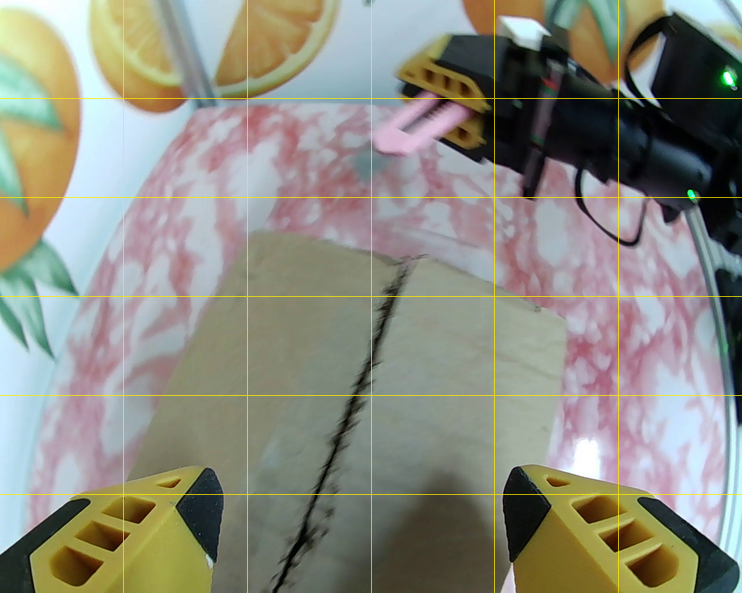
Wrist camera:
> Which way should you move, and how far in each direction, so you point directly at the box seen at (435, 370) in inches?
1.1 inches right, then 0.4 inches up
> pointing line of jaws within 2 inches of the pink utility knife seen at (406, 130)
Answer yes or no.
No
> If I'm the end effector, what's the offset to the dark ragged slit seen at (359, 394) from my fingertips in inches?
0.2 inches right, then 0.2 inches up, then 1.1 inches forward
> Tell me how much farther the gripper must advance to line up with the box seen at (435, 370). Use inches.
1.2 inches
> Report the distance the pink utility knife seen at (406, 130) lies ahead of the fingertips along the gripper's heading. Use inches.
5.7 inches
